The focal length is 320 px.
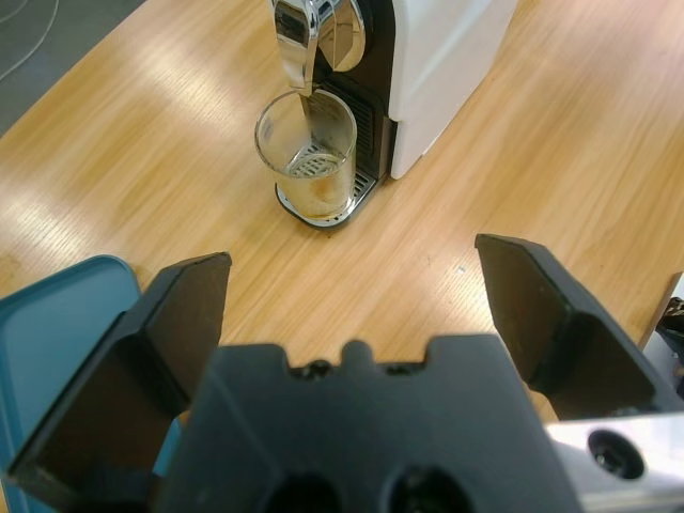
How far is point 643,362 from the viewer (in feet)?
0.20

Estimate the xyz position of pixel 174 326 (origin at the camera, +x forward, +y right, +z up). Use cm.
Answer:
(8.6, -4.7, -1.3)

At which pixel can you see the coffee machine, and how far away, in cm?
(448, 55), 21.8 cm

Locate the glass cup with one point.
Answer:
(308, 155)

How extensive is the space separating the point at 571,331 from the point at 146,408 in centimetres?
10.5

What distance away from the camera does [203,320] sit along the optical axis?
101 mm

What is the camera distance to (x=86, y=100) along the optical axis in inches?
14.47

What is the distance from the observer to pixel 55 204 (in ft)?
1.11

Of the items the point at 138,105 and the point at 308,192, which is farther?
the point at 138,105

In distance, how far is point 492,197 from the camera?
0.33 metres

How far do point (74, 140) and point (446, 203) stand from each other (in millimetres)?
422

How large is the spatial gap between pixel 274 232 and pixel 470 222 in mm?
200

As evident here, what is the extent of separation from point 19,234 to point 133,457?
40.9cm

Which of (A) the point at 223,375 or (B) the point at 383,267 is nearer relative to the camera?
(A) the point at 223,375

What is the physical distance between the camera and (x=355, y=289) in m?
0.31

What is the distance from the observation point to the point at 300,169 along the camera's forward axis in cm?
30.7

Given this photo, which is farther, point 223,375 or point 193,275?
point 193,275

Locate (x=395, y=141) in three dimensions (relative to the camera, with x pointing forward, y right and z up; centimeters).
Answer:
(26.4, 3.9, 11.3)

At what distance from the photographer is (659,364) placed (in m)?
0.27
